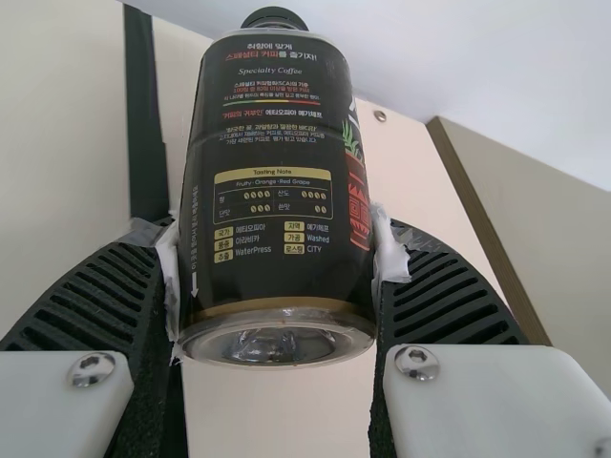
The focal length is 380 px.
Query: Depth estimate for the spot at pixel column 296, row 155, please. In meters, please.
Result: About 0.101 meters.
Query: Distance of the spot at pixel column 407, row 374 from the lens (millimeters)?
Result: About 62 millimeters.
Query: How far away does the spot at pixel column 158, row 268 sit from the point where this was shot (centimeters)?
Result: About 9.3 centimeters.
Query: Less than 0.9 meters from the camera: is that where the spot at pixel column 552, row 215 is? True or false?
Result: True.
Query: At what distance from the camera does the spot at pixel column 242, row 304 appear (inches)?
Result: About 3.4 inches.
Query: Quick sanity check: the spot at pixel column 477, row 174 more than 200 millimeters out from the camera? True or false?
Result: True.
